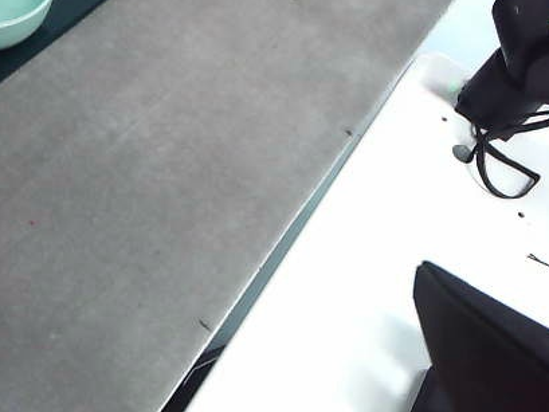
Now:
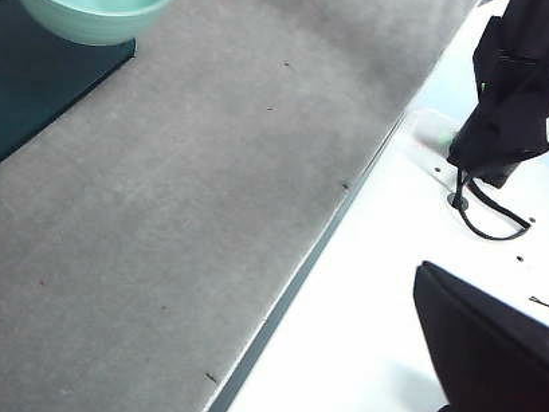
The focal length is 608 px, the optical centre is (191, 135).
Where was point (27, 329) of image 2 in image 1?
[15, 270]
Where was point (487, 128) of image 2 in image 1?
[503, 79]
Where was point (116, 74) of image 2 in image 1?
[112, 0]
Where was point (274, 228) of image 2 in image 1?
[274, 174]
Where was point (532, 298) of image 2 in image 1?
[530, 256]
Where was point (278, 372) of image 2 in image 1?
[272, 322]
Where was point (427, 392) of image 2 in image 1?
[419, 349]
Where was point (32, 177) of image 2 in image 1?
[21, 110]
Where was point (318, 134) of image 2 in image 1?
[324, 76]
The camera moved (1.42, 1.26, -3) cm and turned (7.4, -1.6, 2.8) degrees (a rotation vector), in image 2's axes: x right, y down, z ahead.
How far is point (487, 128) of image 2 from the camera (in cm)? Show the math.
Same point in image 1: (503, 79)
Lens distortion: small
Corrected for the turn = (503, 79) rotated by (-7.4, 1.6, -2.8) degrees = (522, 142)
Disparity in x = 522 − 487 = 35 px
Pixels from centre = 522 − 191 = 331 px
Depth = (focal length × move right − pixels from centre × move ahead) ÷ disparity = (608 × 1.42 − 331 × (-3)) ÷ 35 = (863.36 − (-993)) ÷ 35 = 1856.36 ÷ 35 = 53.0 cm
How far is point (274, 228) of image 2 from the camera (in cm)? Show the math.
Same point in image 1: (274, 174)
Lens distortion: small
Corrected for the turn = (274, 174) rotated by (-7.4, 1.6, -2.8) degrees = (297, 250)
Disparity in x = 297 − 274 = 23 px
Pixels from centre = 297 − 191 = 106 px
Depth = (focal length × move right − pixels from centre × move ahead) ÷ disparity = (608 × 1.42 − 106 × (-3)) ÷ 23 = (863.36 − (-318)) ÷ 23 = 1181.36 ÷ 23 = 51.4 cm
